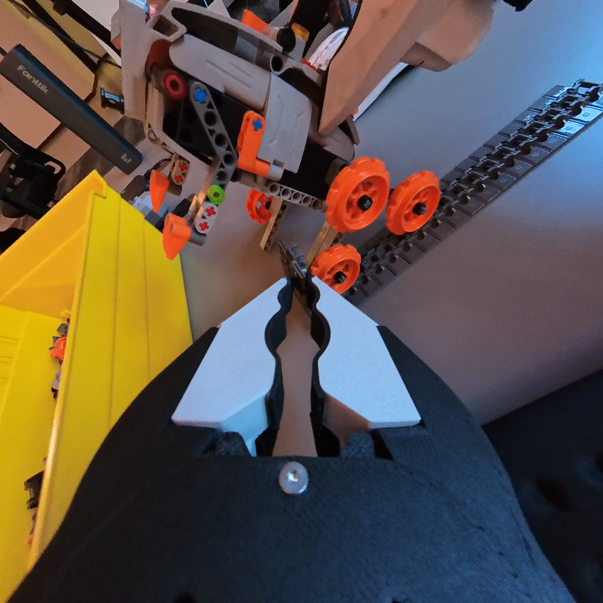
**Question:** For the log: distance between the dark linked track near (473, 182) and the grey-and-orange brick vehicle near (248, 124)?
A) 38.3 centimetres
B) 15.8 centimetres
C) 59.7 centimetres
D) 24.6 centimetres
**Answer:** B

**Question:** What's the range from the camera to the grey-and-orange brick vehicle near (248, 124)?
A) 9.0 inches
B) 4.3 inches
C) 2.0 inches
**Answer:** B

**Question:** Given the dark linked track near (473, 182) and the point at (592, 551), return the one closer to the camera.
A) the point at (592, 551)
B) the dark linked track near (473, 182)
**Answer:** A

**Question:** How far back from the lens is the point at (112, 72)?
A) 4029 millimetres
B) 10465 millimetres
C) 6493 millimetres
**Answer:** A

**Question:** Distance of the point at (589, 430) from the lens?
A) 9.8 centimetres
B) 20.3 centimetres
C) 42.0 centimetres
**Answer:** A

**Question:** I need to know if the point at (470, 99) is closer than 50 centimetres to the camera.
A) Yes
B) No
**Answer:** A

